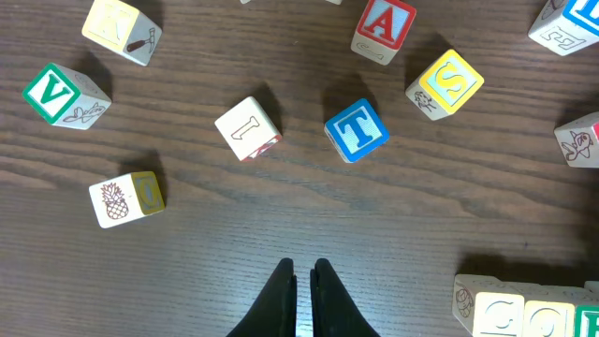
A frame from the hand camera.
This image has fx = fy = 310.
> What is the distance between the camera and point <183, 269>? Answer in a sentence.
The picture puts point <183, 269> at a depth of 0.227 metres.
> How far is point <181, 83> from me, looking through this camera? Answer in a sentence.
Measured from the camera, point <181, 83> is 0.224 metres away.
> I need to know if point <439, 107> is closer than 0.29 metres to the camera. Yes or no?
Yes
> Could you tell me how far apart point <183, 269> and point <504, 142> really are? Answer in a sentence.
As the crow flies, point <183, 269> to point <504, 142> is 0.251 metres.
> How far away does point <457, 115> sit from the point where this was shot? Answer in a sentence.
Relative to the camera, point <457, 115> sits at a depth of 0.215 metres.
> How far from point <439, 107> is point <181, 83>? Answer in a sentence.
A straight line from point <181, 83> to point <439, 107> would be 0.180 metres long.
